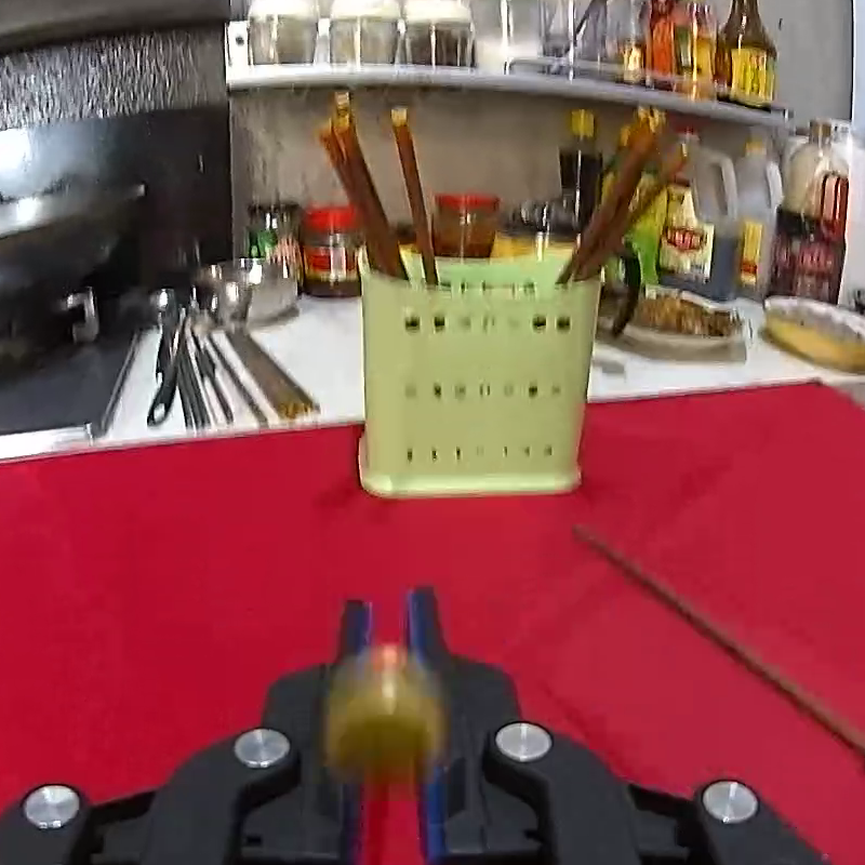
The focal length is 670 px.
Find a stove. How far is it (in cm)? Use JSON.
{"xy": [30, 385], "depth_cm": 55.0}
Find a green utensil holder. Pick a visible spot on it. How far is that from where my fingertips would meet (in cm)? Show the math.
Where the fingertips would meet: pixel (378, 630), depth ≈ 13.1 cm
Green utensil holder: pixel (480, 360), depth ≈ 36.7 cm
Forward = object depth - fingertip depth = 36.7 - 13.1 = 23.6 cm
Right of the fingertips ≈ 5.6 cm
Down from the fingertips ≈ -8.9 cm
Total distance = sqrt(forward^2 + right^2 + down^2) = sqrt(23.6^2 + 5.6^2 + (-8.9)^2) = 25.8 cm
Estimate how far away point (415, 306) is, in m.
0.349
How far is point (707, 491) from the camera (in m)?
0.401
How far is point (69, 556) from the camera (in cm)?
34.0
